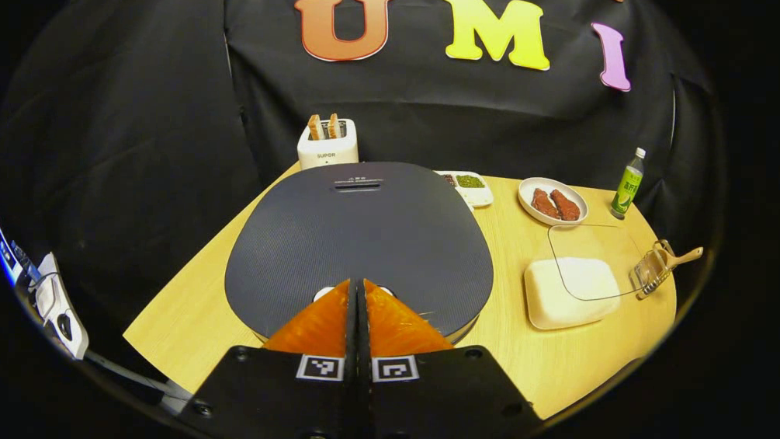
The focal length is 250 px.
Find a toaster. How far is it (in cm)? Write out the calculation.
Position in the image: (327, 144)
Opposite edges: (297, 147), (356, 139)
Span in the image = √((356 - 297)² + (147 - 139)²) = 60 px
Actual span ≈ 11.5 cm
Distance from the camera = focal length · actual span / span in the image = 250 · 11.5 / 60 = 47.9 cm
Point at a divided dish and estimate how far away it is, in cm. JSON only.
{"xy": [469, 186], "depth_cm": 57.0}
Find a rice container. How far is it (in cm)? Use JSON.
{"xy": [559, 293], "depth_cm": 23.3}
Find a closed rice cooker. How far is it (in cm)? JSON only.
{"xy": [358, 238], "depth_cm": 17.5}
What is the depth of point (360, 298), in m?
0.122
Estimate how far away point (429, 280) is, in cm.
14.5
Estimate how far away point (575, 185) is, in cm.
70.1
